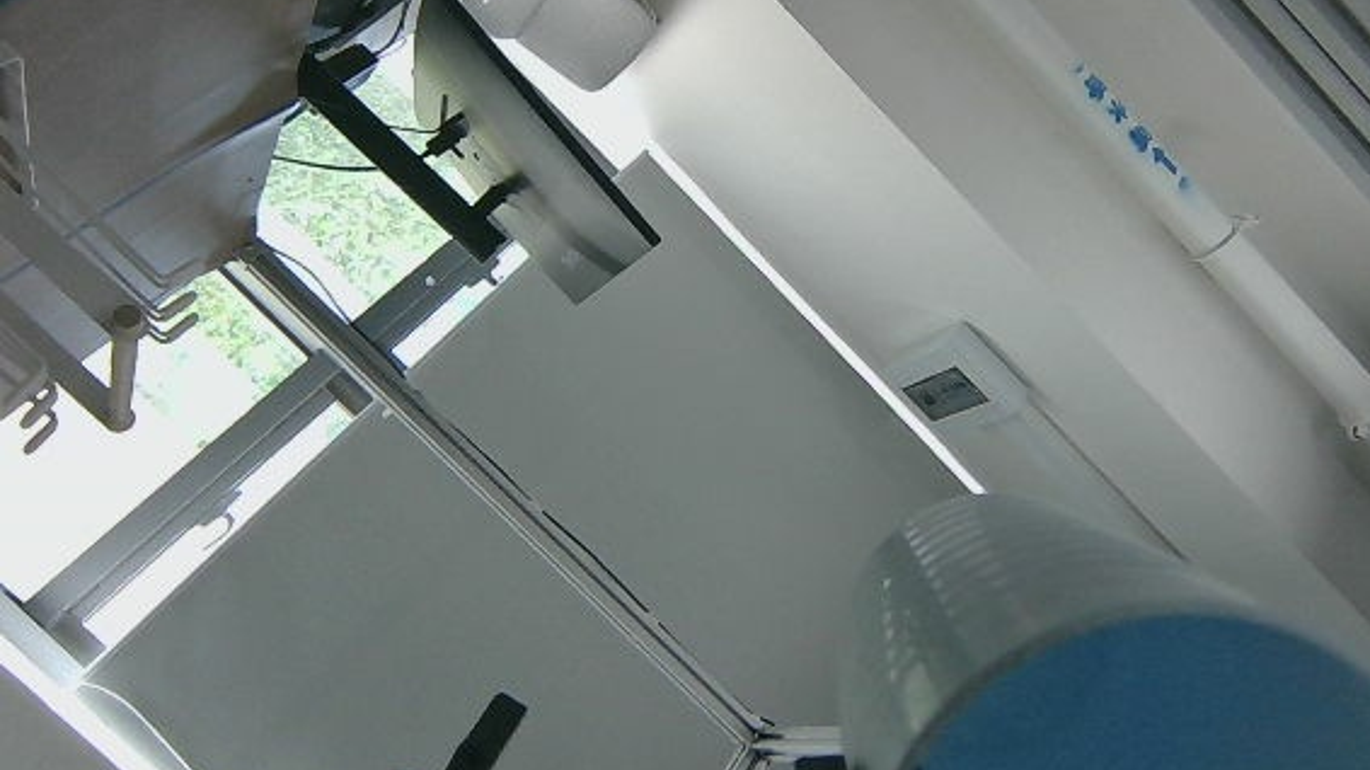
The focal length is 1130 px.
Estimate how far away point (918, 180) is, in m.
2.471
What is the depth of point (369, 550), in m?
2.377
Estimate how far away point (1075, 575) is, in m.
0.166
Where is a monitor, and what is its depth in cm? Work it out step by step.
Position in the image: (540, 187)
Edge pixels: (414, 37), (613, 275)
Size in pixels = sqrt((613 - 414)^2 + (275 - 37)^2) = 310 px
Physical size: about 31.5 cm
Depth = focal length * physical size / size in pixels = 1130 * 31.5 / 310 = 114.8 cm
